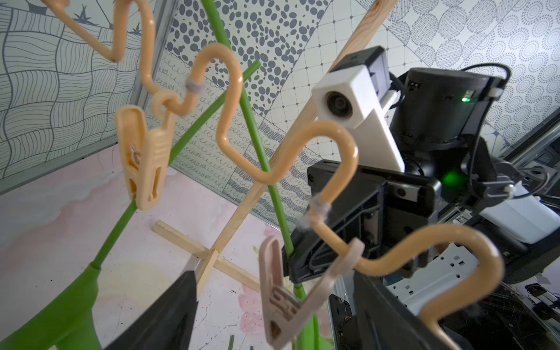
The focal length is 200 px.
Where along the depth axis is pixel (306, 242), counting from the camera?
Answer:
4.9 inches
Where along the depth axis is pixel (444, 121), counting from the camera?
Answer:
6.8 inches
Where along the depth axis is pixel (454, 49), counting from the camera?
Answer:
19.1 inches
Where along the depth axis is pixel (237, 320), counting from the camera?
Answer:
15.2 inches
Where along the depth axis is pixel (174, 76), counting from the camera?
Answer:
22.2 inches
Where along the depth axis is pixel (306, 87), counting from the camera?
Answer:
21.5 inches
